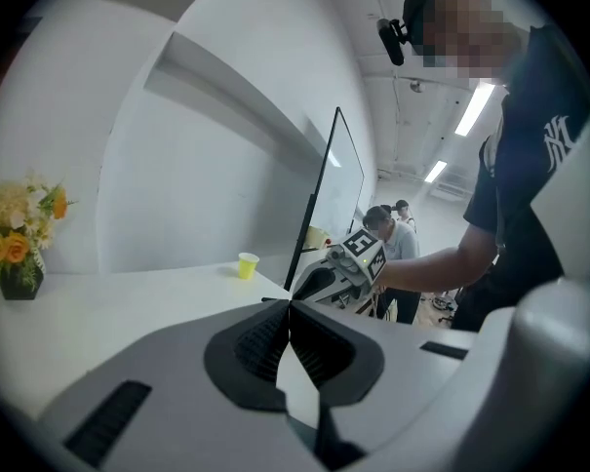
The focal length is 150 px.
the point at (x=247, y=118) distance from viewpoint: 22.4 inches
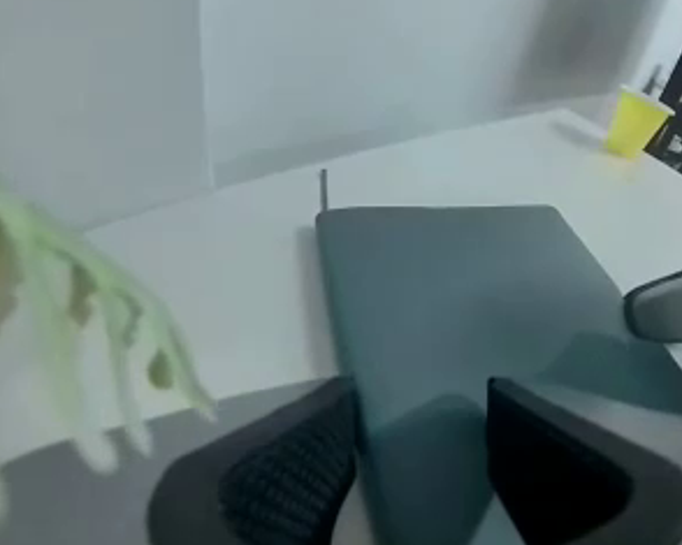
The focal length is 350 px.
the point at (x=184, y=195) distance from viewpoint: 7.7 inches
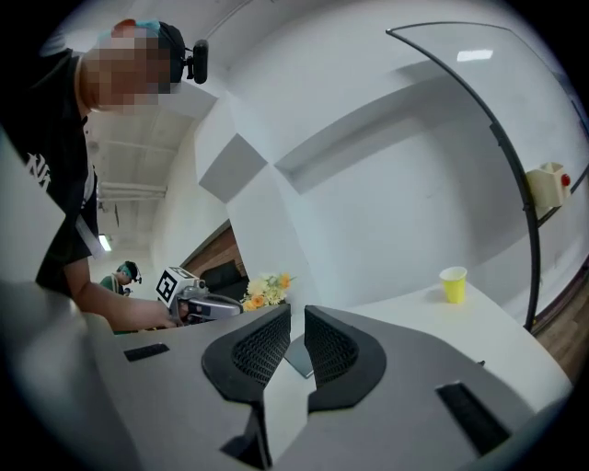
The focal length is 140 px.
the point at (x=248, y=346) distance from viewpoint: 2.4 inches
